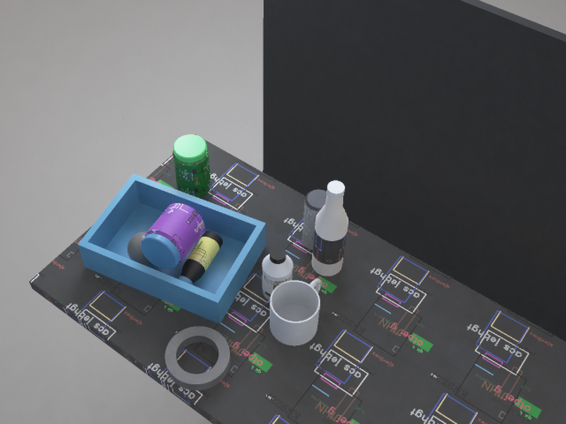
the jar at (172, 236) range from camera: 1.36m
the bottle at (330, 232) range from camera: 1.35m
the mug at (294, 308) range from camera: 1.41m
